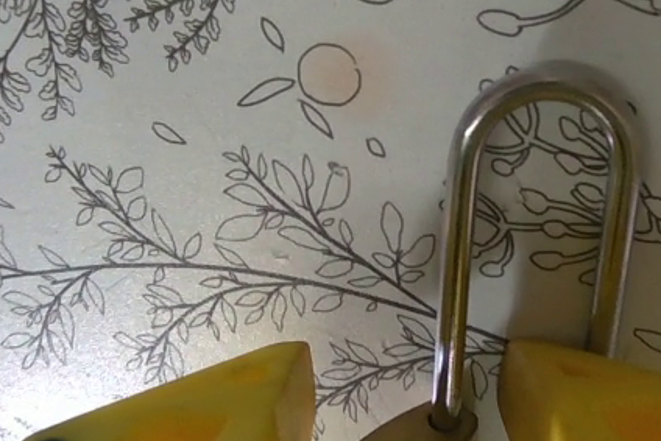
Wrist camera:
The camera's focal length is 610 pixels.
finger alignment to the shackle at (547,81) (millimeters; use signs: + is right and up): [+16, +46]
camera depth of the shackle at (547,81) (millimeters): 76
